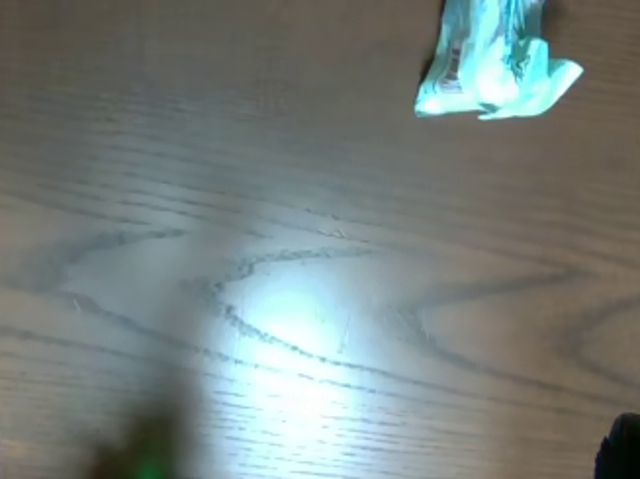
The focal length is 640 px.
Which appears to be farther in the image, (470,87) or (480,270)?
(480,270)

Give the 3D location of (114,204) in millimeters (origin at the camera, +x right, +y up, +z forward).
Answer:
(-108, 19, 330)

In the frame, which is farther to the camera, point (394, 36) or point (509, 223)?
point (509, 223)

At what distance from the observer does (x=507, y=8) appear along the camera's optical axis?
0.852ft

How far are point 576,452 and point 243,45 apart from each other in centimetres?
31.4

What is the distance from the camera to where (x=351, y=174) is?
330 mm

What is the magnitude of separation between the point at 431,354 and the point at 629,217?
131 mm

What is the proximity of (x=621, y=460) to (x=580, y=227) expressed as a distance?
0.902 ft

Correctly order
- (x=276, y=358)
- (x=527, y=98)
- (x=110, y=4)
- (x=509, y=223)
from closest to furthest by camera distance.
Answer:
1. (x=527, y=98)
2. (x=110, y=4)
3. (x=509, y=223)
4. (x=276, y=358)

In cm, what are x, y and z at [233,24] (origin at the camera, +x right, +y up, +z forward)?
(-4.1, 10.3, 30.0)

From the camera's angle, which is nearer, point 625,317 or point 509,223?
point 509,223

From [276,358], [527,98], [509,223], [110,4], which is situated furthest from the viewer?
[276,358]

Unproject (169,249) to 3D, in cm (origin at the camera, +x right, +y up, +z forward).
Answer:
(-8.1, -0.5, 34.0)

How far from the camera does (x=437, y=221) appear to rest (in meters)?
0.342

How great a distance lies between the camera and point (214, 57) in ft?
1.003

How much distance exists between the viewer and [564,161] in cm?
33.3

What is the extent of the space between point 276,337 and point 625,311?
0.649 ft

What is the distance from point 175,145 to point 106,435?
0.186m

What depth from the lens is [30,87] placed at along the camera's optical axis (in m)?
0.306

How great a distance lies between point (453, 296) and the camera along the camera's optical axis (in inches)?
14.10

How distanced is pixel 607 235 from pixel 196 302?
0.227m

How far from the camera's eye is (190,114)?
315mm

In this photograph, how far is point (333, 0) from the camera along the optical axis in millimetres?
299
